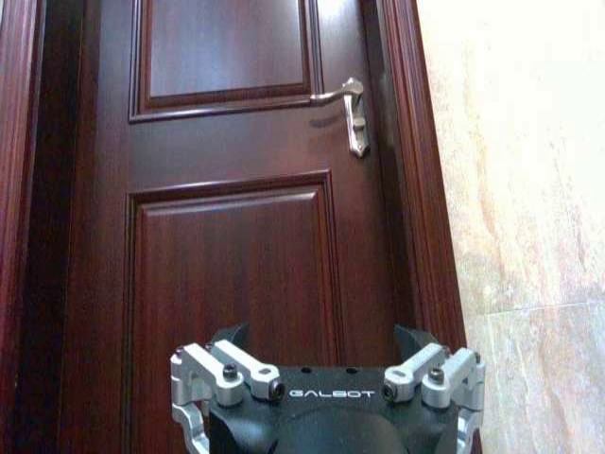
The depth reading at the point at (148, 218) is 26.1in.
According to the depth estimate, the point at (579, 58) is 25.3in from the camera.
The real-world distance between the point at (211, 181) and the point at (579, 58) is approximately 31.6in.
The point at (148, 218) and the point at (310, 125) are 15.4in apart.
